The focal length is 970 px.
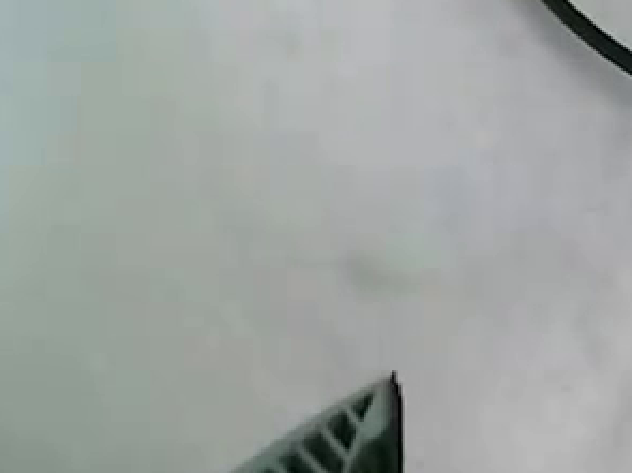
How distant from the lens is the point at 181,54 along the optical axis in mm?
176

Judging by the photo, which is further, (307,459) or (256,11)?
(256,11)

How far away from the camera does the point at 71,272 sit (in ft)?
0.570

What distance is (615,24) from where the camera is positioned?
0.541 feet

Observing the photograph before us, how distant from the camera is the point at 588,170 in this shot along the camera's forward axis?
162 millimetres

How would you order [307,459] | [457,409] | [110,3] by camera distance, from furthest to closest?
[110,3], [457,409], [307,459]

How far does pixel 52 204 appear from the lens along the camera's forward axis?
0.578 feet

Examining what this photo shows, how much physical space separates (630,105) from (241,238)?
71 mm

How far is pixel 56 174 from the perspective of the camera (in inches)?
6.97

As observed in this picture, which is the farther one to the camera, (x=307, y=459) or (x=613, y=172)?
(x=613, y=172)

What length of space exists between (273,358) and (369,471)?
0.180ft

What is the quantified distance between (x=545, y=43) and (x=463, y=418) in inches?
2.60

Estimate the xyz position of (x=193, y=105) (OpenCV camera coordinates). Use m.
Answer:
(-0.021, -0.023, 0.175)

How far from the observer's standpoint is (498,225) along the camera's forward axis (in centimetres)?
16.3

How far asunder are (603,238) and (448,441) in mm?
43

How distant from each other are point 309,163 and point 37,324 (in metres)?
0.054

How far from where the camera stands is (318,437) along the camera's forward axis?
0.378 ft

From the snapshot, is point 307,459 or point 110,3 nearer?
point 307,459

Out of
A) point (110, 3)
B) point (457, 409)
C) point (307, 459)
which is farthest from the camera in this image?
point (110, 3)

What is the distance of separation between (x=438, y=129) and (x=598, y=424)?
0.057m

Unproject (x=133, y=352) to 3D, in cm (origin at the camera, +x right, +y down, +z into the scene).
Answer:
(-3.0, 1.9, 17.0)

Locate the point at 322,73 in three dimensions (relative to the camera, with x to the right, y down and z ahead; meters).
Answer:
(0.001, -0.029, 0.172)

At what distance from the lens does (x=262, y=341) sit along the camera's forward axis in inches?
6.56
